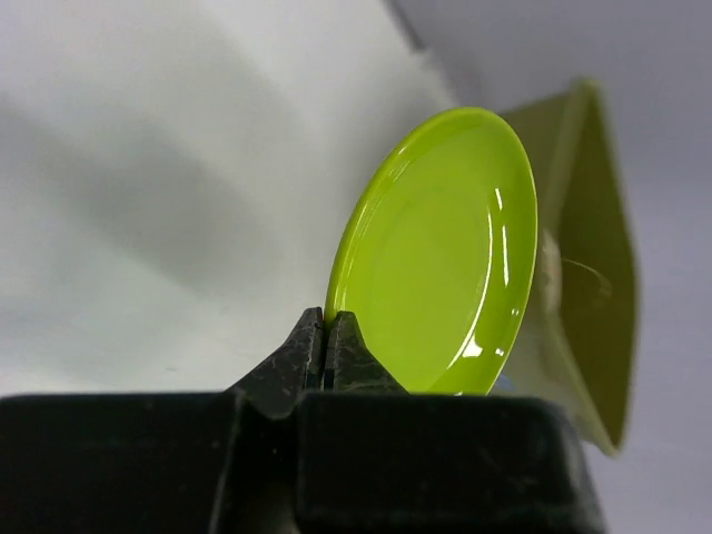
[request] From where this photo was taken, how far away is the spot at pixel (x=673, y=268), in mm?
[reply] 721 millimetres
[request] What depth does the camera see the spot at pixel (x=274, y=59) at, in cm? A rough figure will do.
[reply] 34 centimetres
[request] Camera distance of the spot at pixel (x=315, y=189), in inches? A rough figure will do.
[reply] 15 inches
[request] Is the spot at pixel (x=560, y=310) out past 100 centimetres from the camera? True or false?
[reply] False
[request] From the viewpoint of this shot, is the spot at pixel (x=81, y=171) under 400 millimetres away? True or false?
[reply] True
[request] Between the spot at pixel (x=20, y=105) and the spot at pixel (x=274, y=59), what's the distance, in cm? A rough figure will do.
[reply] 18 centimetres
